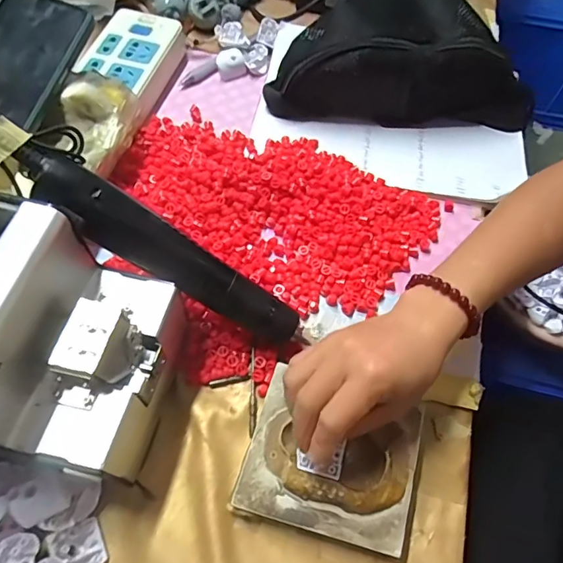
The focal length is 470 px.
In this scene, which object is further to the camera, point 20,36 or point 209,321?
point 20,36

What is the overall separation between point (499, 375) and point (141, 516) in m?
0.69

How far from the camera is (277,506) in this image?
315 millimetres

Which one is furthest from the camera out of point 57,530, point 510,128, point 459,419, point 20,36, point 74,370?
point 510,128

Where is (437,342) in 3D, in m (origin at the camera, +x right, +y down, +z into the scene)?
(0.102, 0.040, 0.303)

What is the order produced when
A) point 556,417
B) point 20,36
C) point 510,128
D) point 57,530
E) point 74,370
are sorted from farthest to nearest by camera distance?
point 510,128, point 556,417, point 20,36, point 57,530, point 74,370

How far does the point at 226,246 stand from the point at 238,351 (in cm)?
9.5

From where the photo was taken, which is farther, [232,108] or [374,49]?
[232,108]

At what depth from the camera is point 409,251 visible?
439mm

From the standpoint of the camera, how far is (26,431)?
0.939 ft

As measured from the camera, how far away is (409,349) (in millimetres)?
293

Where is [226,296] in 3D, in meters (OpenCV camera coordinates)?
(-0.039, 0.011, 0.349)

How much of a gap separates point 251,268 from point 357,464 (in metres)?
0.18

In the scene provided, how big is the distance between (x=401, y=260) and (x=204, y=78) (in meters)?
0.33

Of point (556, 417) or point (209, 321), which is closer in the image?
point (209, 321)

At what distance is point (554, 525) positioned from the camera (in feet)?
1.18

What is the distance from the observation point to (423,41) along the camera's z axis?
48.5 centimetres

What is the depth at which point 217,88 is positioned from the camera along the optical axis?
1.860 ft

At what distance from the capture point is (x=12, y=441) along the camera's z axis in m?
0.28

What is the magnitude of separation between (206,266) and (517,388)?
0.70 m

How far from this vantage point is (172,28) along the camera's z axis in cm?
57.2

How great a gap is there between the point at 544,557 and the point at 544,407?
0.605 feet

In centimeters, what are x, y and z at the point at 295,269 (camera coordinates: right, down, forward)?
(1.4, -1.1, 42.2)
